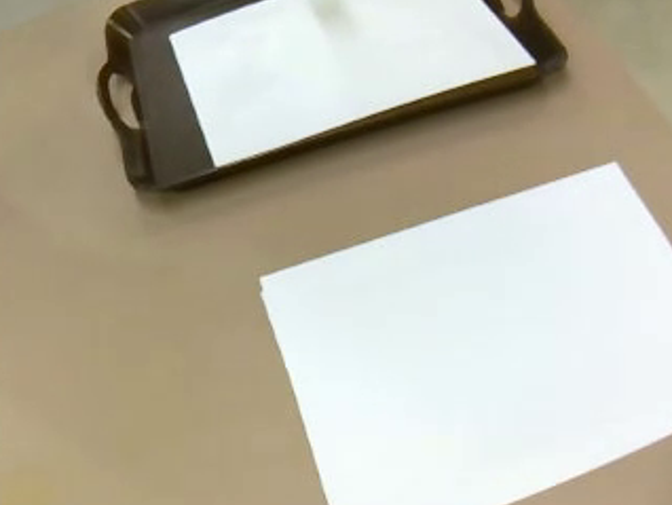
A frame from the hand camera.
Prompt: Okay, pixel <172, 438> versus pixel <611, 15>: which one's closer to the camera? Format: JSON
Response: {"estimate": "pixel <172, 438>"}

Prompt: In the actual world, pixel <256, 311> is how far from pixel <411, 303>? [millimeters] Format: JSON
Response: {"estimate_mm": 110}

Prompt: Between pixel <282, 214> and pixel <322, 449>, what's closest to the camera? Format: JSON
Response: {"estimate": "pixel <322, 449>"}

Prompt: What's the z-distance of pixel <256, 311> from the camera? [millimeters] Format: JSON
Response: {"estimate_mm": 545}

